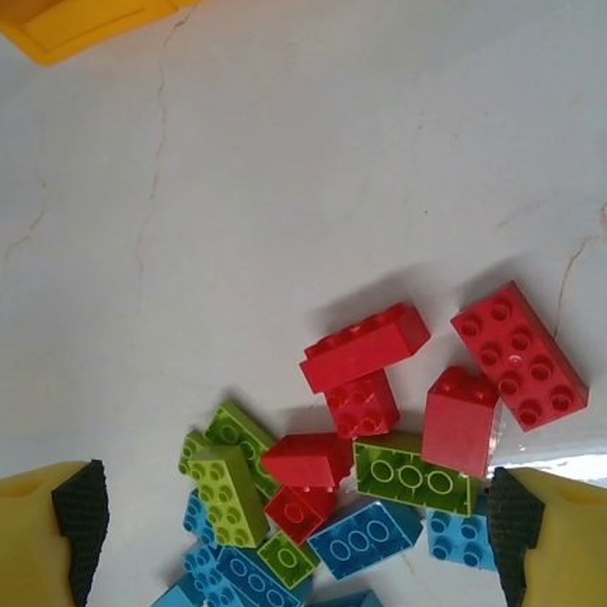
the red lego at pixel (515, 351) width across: 1.3 inches
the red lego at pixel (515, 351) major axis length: 2.5 inches
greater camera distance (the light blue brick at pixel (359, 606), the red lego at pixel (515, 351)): the light blue brick
